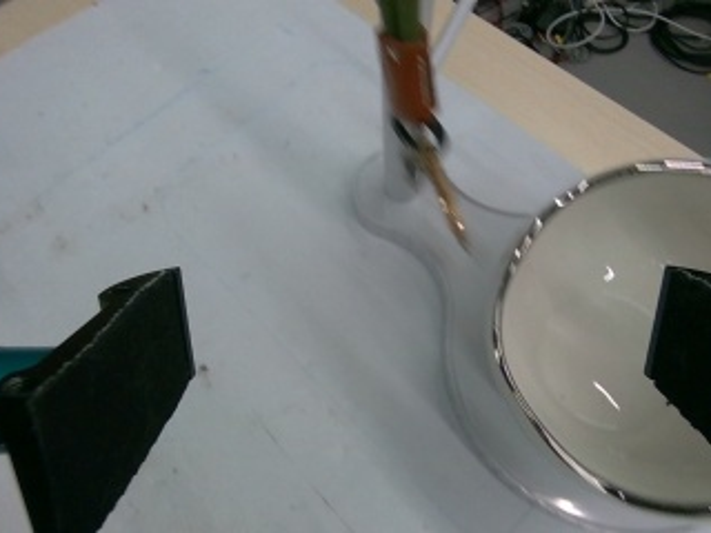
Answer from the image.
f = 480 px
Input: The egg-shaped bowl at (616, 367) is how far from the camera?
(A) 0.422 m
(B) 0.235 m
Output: B
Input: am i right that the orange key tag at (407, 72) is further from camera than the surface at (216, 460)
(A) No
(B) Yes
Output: A
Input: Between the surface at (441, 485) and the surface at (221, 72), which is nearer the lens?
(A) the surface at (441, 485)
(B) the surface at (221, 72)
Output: A
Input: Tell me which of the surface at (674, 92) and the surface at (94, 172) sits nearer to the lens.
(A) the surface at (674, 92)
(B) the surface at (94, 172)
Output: B
